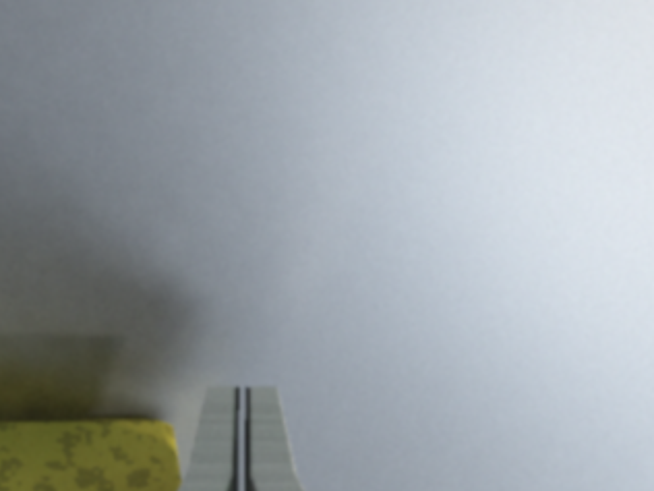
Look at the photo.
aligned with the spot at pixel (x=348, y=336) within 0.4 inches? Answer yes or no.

No

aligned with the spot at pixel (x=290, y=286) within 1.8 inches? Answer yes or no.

Yes

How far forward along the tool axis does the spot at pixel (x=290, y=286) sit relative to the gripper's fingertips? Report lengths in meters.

About 0.011 meters

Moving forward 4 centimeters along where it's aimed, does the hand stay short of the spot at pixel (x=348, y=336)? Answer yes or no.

No

